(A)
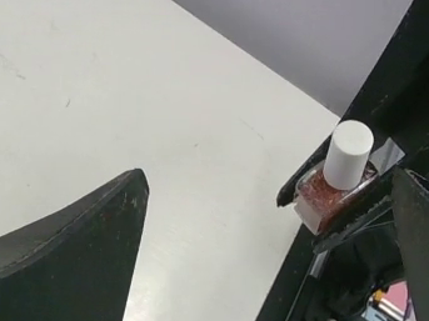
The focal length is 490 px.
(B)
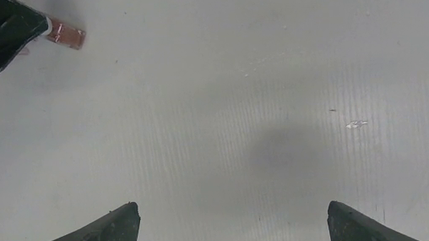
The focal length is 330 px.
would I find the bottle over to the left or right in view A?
Right.
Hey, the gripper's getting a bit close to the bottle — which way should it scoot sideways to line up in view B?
Left.
